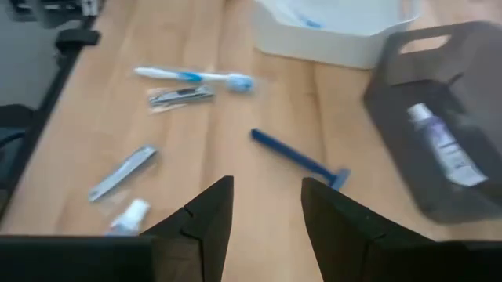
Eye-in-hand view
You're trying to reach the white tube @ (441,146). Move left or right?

right

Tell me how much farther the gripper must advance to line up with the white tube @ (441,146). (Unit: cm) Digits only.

15.7

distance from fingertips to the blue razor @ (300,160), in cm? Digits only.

16.7

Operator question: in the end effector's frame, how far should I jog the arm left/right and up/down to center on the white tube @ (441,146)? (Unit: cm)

right by 19.6, down by 4.4

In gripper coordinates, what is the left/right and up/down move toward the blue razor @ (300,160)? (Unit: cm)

right by 4.4, down by 5.7

